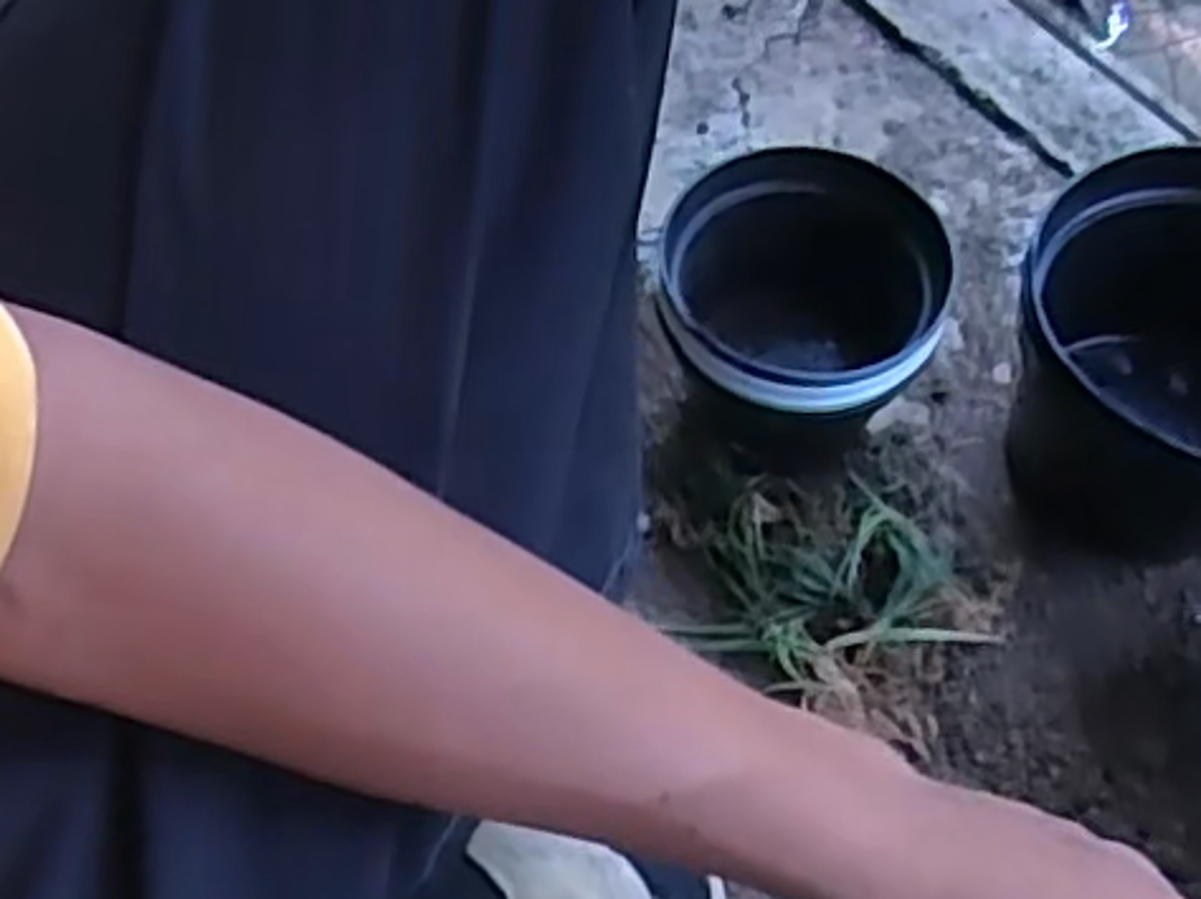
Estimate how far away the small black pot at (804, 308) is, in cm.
69.9
